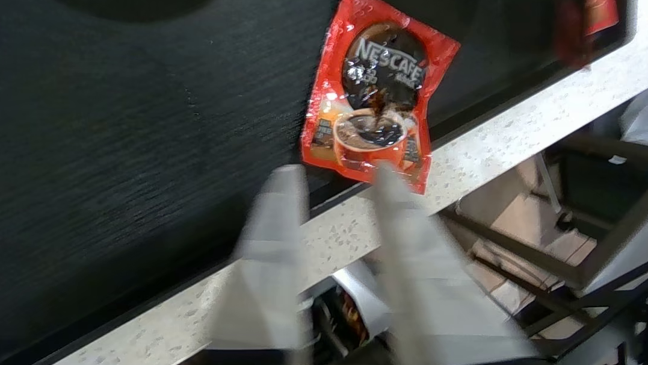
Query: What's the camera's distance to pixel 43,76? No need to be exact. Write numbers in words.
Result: Six inches.
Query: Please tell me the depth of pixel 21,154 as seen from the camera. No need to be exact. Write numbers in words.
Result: Six inches.
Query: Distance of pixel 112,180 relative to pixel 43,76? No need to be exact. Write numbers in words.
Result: Two inches.
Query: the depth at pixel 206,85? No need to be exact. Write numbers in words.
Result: Seven inches.
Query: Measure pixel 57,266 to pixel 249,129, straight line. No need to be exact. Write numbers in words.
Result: Four inches.
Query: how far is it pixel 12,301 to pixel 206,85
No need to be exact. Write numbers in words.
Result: Five inches.
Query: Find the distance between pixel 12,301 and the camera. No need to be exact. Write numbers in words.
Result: Six inches.
